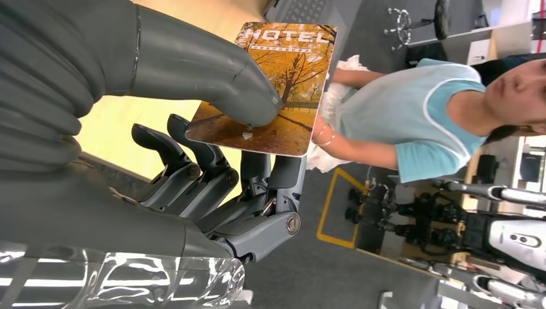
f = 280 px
> From where this photo was taken, how far away is pixel (x=537, y=114)?
A. 1246 millimeters
B. 133 millimeters
C. 280 millimeters
D. 591 millimeters
D
> camera to pixel (x=521, y=75) distance pls
A. 376 millimeters
B. 604 millimeters
B
> Say the depth of pixel (x=435, y=120).
A. 134 millimeters
B. 749 millimeters
C. 422 millimeters
D. 237 millimeters
B
> How far away from the viewer does pixel (x=514, y=84) sit?
A. 613 millimeters
B. 1230 millimeters
C. 4946 millimeters
D. 2466 millimeters
A
